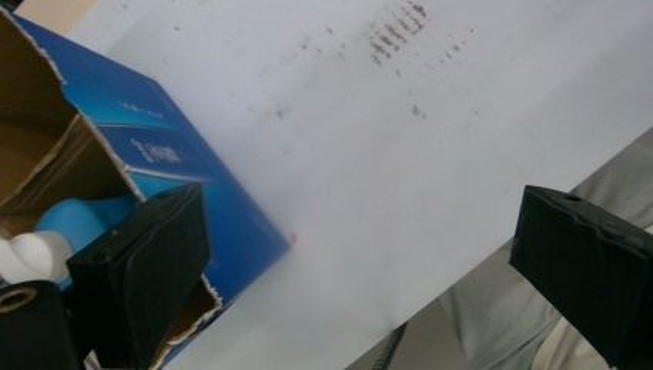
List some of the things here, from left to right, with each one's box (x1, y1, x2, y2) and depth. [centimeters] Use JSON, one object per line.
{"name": "blue cardboard box", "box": [0, 14, 288, 359], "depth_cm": 21.1}
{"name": "blue bottle", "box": [34, 194, 139, 290], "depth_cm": 21.1}

